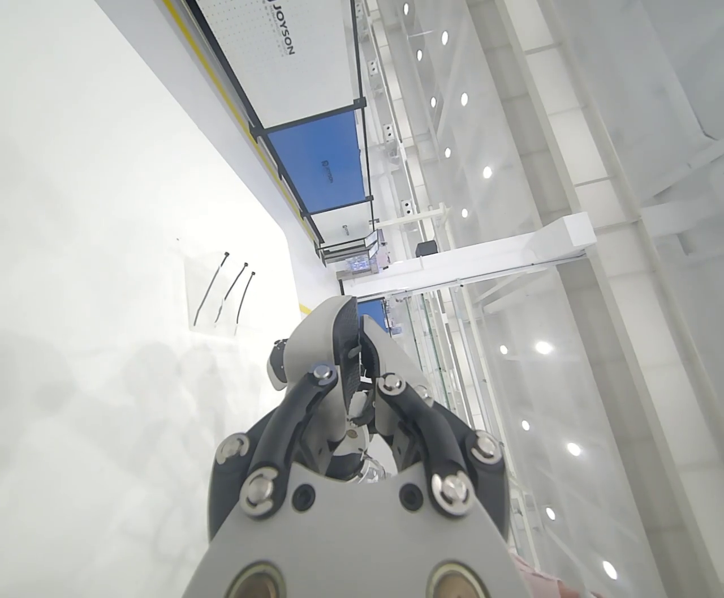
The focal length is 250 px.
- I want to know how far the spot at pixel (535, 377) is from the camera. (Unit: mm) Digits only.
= 3352
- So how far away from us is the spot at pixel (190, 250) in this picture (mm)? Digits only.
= 323
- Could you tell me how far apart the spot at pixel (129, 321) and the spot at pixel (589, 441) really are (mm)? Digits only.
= 4041
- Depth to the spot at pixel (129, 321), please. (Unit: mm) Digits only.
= 226
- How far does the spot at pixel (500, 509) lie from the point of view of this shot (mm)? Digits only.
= 58
